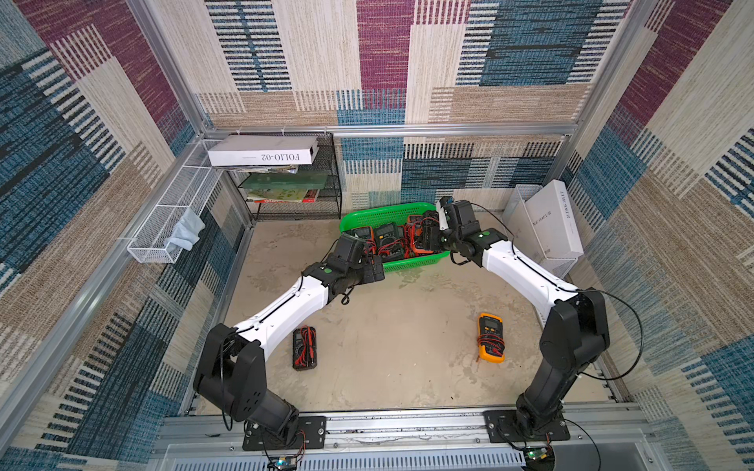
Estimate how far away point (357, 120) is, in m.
0.95
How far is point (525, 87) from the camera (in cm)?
87.6
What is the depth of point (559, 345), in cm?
48.3
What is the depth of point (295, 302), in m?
0.53
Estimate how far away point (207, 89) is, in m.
0.86
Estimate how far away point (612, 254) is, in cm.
85.8
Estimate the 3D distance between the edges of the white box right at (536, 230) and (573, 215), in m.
0.11
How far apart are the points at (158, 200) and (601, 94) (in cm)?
123.6
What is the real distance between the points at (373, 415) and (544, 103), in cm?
103.8
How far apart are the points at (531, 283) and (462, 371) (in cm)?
43.1
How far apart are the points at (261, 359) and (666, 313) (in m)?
0.88
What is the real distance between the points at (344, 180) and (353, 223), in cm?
17.3
